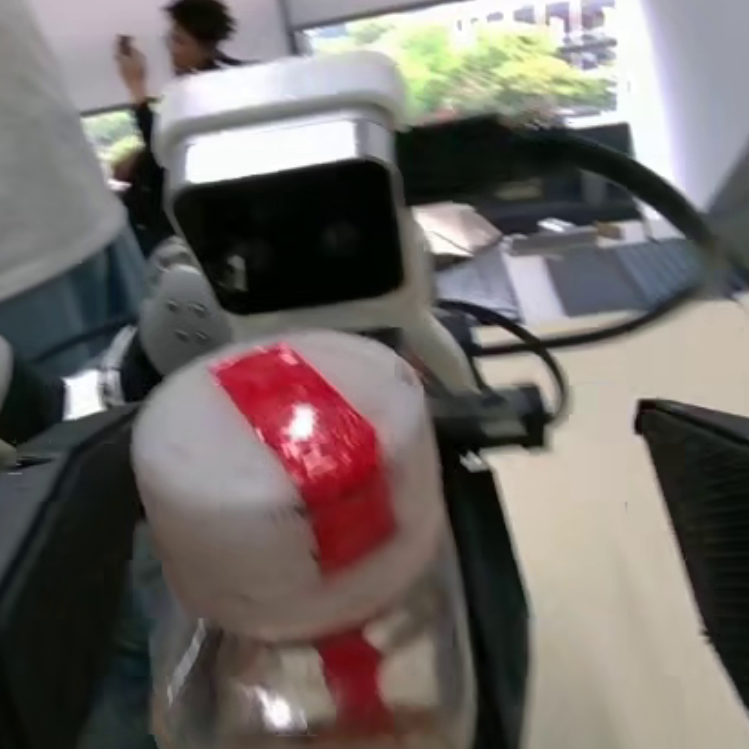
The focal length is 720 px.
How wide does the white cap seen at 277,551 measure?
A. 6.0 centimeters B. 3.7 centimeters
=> B.
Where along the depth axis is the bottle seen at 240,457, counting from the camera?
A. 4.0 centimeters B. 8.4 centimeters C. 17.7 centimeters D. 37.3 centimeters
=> B.
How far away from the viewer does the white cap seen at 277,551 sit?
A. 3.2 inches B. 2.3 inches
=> A.
